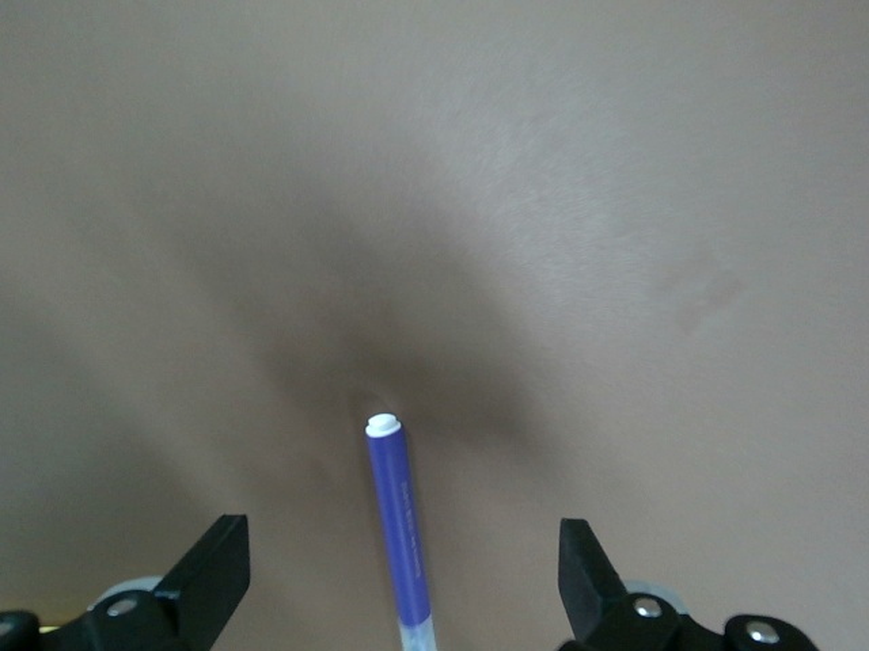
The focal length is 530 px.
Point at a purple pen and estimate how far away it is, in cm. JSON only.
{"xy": [387, 446], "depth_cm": 22.2}
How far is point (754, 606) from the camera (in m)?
0.233
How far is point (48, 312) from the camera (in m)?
0.225
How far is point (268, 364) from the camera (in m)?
0.224
